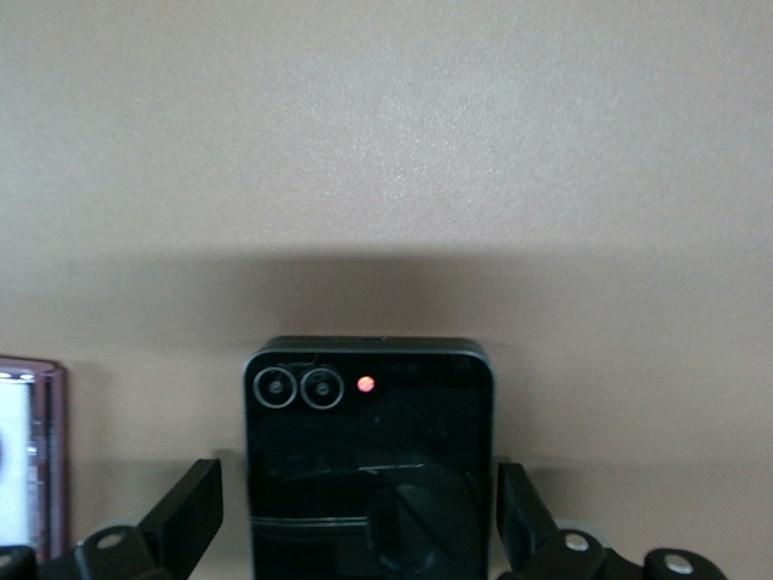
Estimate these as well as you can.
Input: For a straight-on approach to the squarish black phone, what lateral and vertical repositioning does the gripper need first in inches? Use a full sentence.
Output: Lining the jaws up with the squarish black phone requires a translation of 0.2 in to the right and 0.8 in up.
